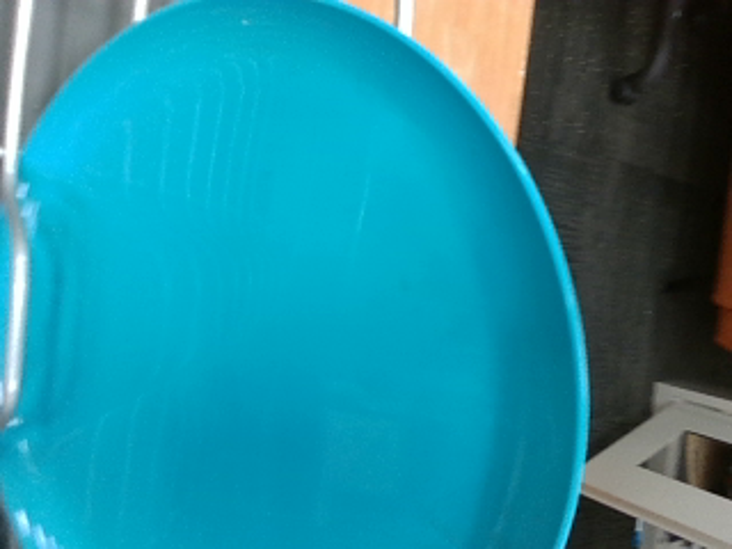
Please tell me whether the surface at (417, 236) or the surface at (204, 394) is farther from the camera.
=> Probably the surface at (204, 394).
Estimate how far from the lens the surface at (287, 467) is.
=> Roughly 169 mm from the viewpoint.
The surface at (245, 97) — depth?
=> It's 171 mm away.
Does the surface at (88, 410) lie farther from the camera than the surface at (605, 35)? Yes or no?
=> no
If you stretched a string from the surface at (14, 264) straight to the surface at (88, 410), how long would it be?
=> About 48 mm, straight-line.
How far from the camera would you say the surface at (14, 264) is?
=> It's roughly 174 mm from the lens.
